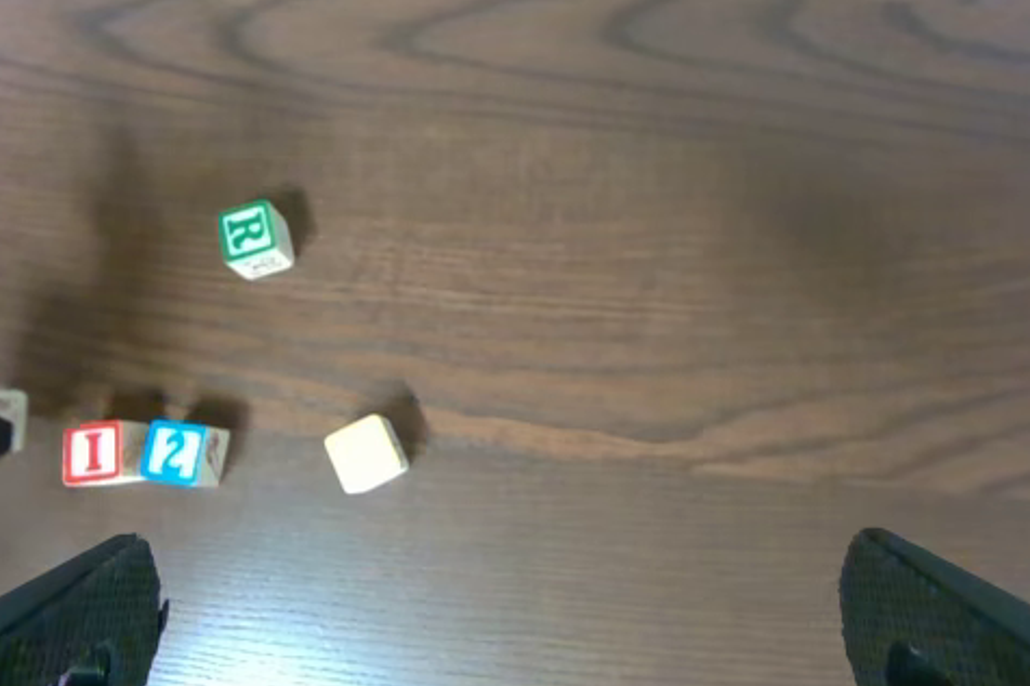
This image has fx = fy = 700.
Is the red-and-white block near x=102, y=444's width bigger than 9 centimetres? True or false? False
